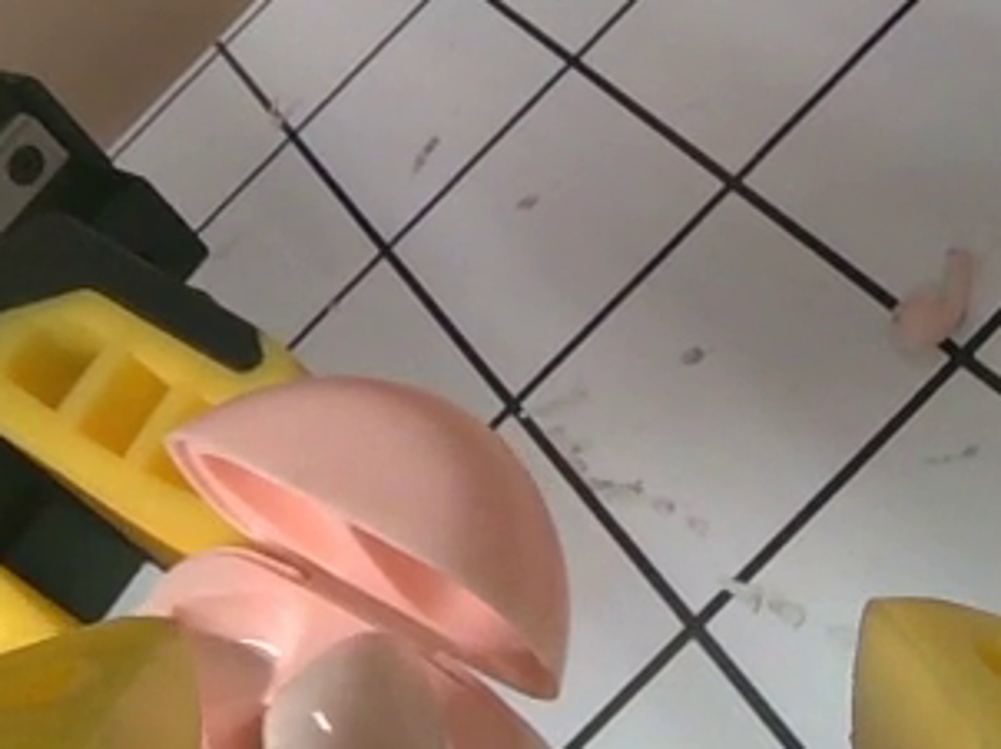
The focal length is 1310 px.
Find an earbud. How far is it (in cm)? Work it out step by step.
Position in the image: (353, 740)
Edges: (263, 740), (445, 740)
Span in the image = 445 - 263 = 182 px
Physical span ~ 1.4 cm
Depth = focal length * physical span / span in the image = 1310 * 1.4 / 182 = 10.1 cm
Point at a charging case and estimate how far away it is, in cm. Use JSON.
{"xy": [392, 518], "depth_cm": 10.9}
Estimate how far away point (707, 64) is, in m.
0.455
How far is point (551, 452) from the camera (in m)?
0.402
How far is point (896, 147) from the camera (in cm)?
39.2
